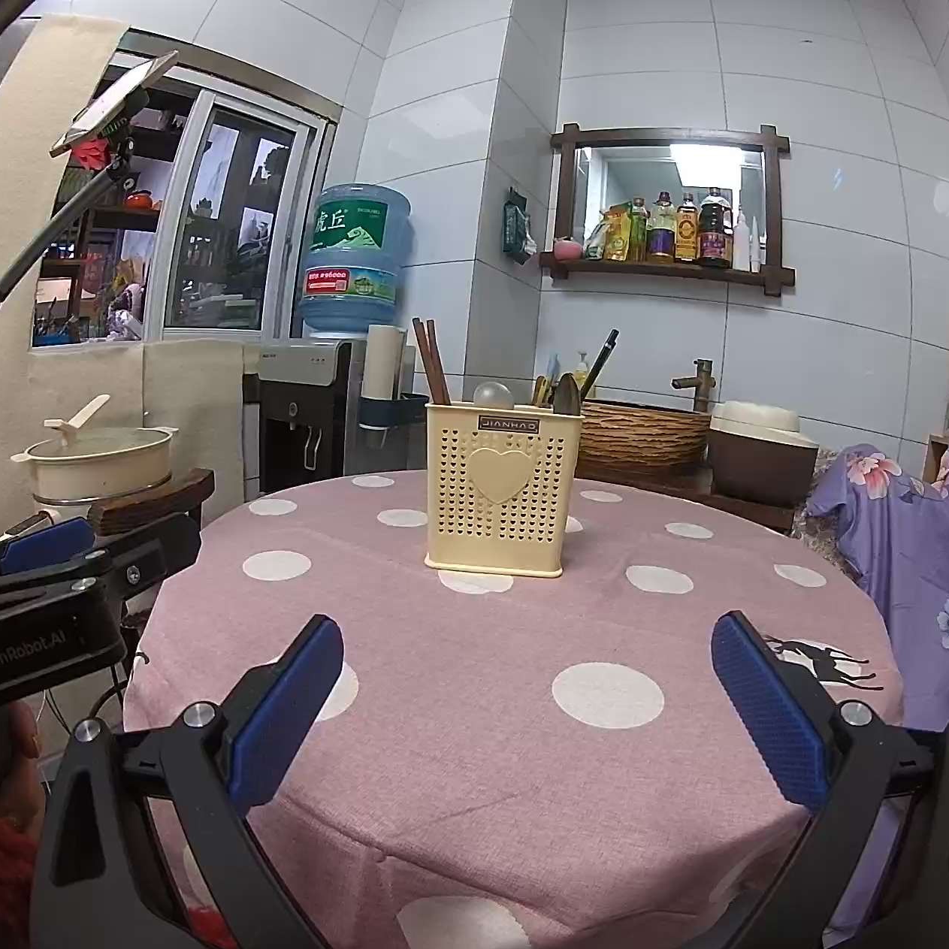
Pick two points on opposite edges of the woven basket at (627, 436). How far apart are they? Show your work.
True span ≈ 13.0 cm
Edges: (640, 467), (647, 406)
Apparent span = √((647 − 640)² + (467 − 406)²) = 61 px
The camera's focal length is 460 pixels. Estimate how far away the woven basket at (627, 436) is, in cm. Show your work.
Depth = focal length × true span ÷ apparent span = 460 × 13.0 ÷ 61 = 98.0 cm
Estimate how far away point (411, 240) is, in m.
1.114
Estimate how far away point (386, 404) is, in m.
0.980
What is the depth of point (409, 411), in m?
1.048
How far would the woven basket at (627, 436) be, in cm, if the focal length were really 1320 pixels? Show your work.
Depth = focal length × true span ÷ apparent span = 1320 × 13.0 ÷ 61 = 281.3 cm
